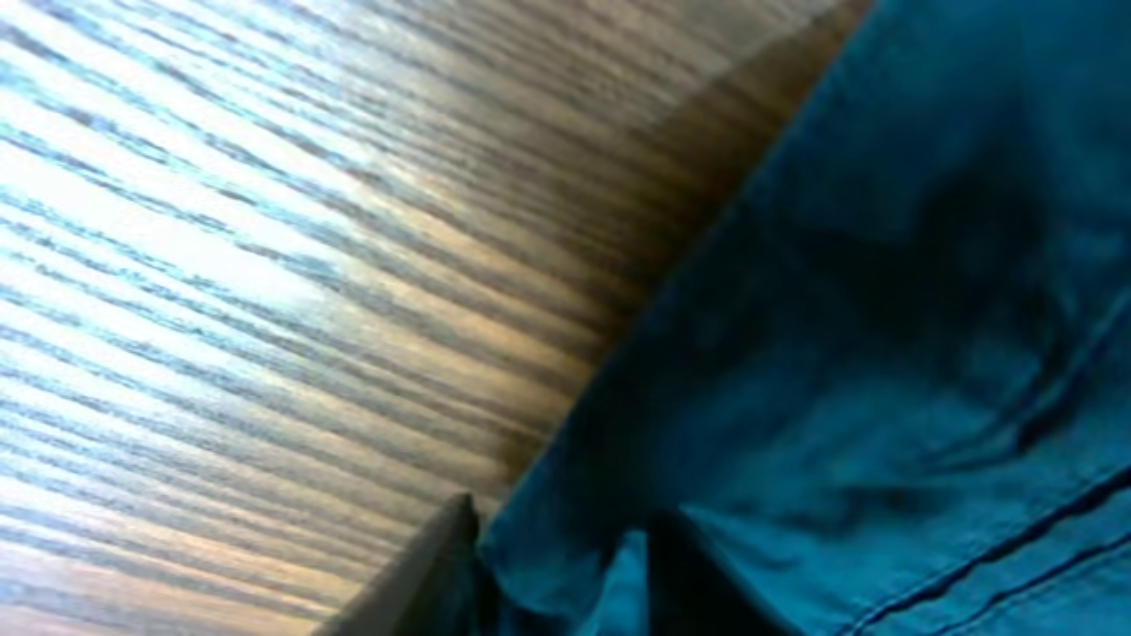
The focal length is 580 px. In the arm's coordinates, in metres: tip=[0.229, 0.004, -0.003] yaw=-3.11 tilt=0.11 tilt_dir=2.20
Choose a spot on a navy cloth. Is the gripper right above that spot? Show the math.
Navy cloth: at (854, 403)
Going straight down, the gripper lands at: (558, 478)
Offset right in the picture ≈ 0.052 m
Offset up in the picture ≈ 0.015 m
Picture right, in the arm's axes = (cos(yaw), sin(yaw)) = (cos(-3.11), sin(-3.11)) = (-1.000, -0.032)
Picture up, in the arm's axes = (-sin(yaw), cos(yaw)) = (0.032, -1.000)
Move = offset right × picture right + offset up × picture up = 0.052 × (-1.000, -0.032) + 0.015 × (0.032, -1.000) = (-0.052, -0.017) m
Goal = tip + move = (0.229, 0.004) + (-0.052, -0.017) = (0.177, -0.013) m
Length of the move = √((-0.052)² + (-0.017)²) = 0.055 m
Lined up (within 0.02 m)? 0.055 ≥ 0.02, so no
